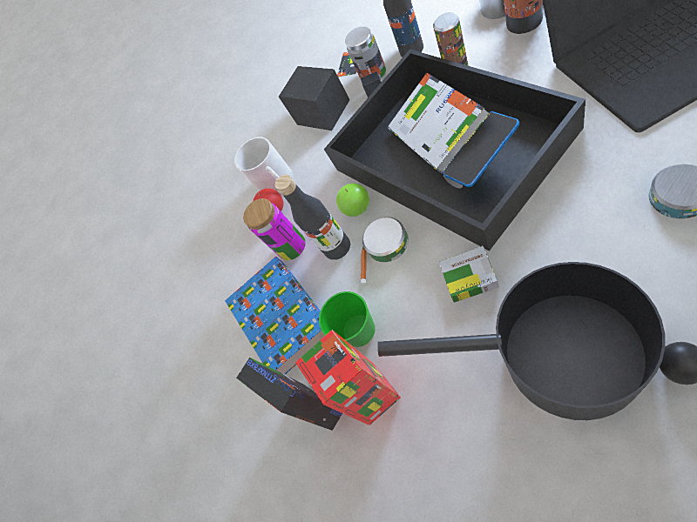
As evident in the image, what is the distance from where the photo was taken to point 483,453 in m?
0.698

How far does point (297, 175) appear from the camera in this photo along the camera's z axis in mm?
1097

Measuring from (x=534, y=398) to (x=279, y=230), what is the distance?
0.528 meters

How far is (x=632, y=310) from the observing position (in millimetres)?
664

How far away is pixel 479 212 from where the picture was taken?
2.869ft

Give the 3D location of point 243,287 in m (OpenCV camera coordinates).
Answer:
(-0.215, 0.054, 0.961)

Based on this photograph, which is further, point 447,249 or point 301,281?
point 301,281

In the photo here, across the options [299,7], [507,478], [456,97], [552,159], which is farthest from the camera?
[299,7]

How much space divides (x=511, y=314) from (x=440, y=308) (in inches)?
5.26

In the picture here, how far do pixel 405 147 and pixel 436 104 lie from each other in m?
0.113

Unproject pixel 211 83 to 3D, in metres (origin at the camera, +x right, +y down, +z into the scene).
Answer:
(-0.409, -0.531, 1.400)

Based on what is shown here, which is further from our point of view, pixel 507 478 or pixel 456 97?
pixel 456 97

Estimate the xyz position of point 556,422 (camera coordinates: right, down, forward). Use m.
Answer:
(0.301, 0.234, 0.681)

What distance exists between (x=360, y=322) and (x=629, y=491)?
1.529 feet

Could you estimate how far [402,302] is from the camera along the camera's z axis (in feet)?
2.805

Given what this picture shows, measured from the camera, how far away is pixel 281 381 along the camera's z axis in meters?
0.666

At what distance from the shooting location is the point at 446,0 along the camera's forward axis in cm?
117.7

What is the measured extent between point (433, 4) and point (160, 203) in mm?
866

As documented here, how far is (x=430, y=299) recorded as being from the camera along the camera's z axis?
2.745ft

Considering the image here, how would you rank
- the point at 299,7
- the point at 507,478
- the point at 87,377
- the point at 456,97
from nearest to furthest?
the point at 507,478
the point at 456,97
the point at 87,377
the point at 299,7

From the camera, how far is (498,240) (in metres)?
0.839

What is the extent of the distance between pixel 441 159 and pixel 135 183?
0.885 m
